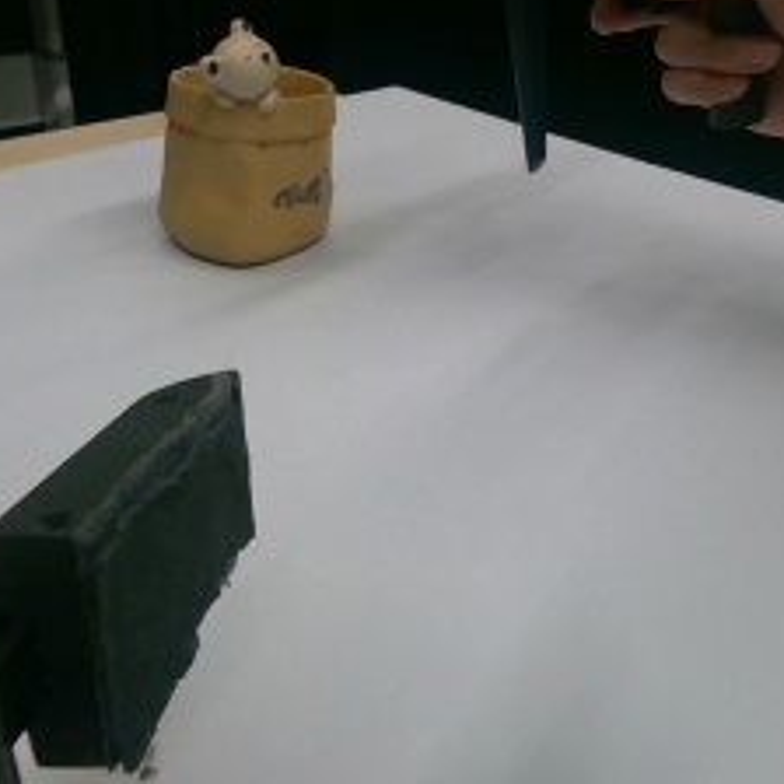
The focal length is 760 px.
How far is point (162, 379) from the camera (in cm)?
28.1
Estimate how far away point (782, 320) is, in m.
0.41
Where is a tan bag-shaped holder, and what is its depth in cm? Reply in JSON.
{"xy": [246, 159], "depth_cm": 33.4}
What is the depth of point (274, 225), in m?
0.35
